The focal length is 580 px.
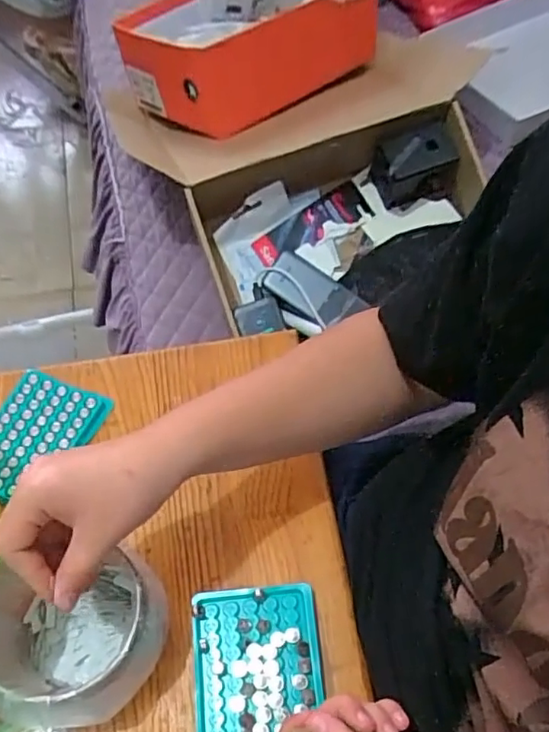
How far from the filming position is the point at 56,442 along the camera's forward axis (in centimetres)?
52.1

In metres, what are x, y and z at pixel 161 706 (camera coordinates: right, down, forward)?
(-0.086, 0.262, 0.389)

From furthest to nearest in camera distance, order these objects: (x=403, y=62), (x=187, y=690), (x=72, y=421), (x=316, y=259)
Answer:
1. (x=403, y=62)
2. (x=316, y=259)
3. (x=72, y=421)
4. (x=187, y=690)

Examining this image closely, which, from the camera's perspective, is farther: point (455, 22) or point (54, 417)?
point (455, 22)

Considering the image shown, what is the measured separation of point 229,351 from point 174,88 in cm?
42.7

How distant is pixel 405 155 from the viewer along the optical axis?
0.75 meters

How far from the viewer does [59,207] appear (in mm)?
1538

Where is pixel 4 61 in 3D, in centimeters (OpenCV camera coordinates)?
(-62.4, -65.3, 157.9)

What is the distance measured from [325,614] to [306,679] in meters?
0.06

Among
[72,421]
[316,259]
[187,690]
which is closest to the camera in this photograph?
[187,690]

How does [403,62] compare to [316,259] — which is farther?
[403,62]

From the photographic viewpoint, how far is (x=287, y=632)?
407 millimetres

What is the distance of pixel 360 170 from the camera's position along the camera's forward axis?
78.9cm

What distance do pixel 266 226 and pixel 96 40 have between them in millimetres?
552

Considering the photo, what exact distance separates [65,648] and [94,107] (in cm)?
85.1

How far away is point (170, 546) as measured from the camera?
0.47m

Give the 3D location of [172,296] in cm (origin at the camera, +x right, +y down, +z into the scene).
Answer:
(-12.4, -6.6, 76.1)

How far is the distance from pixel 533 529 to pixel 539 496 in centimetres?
1.6

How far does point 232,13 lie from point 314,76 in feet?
0.58

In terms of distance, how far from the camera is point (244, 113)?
3.050 feet

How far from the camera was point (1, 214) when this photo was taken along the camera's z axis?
1536 mm

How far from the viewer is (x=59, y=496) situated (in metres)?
0.32
